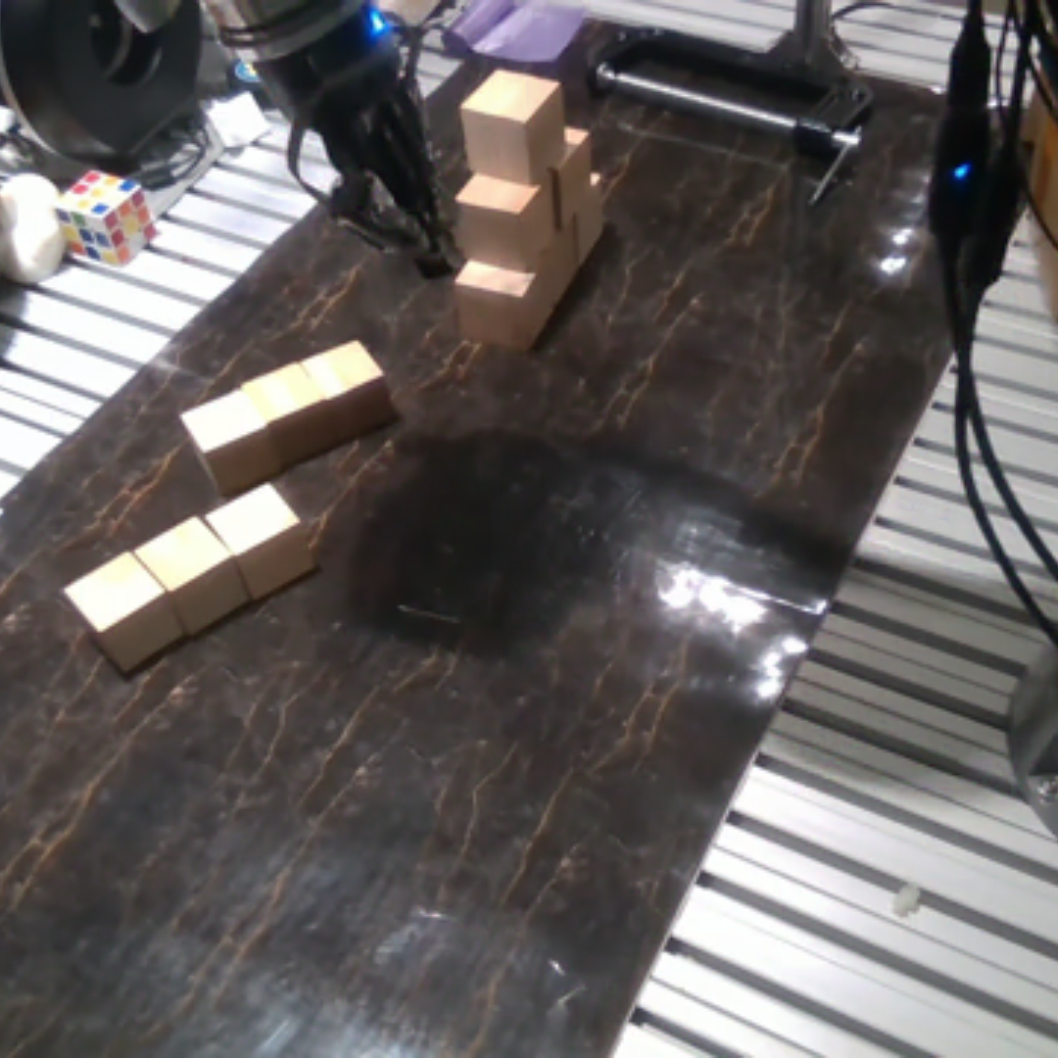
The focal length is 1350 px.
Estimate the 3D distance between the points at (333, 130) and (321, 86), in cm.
2.6
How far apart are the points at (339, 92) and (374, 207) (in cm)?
6.2
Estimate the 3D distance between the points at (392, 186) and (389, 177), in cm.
1.3
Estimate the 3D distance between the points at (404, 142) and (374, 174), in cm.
3.9
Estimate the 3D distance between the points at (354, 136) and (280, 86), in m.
0.045
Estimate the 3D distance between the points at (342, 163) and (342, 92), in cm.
4.0
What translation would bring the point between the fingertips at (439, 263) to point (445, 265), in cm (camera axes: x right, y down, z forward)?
0.5, 0.5, -1.4
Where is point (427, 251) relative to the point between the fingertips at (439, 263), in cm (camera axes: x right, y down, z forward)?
-0.3, -0.1, -2.9
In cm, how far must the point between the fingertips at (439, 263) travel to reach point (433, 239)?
3.0
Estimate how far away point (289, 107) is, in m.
0.723
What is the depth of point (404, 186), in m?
0.773
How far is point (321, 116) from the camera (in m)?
0.721
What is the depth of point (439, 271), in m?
0.821
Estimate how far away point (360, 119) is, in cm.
74.2
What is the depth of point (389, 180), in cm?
76.9
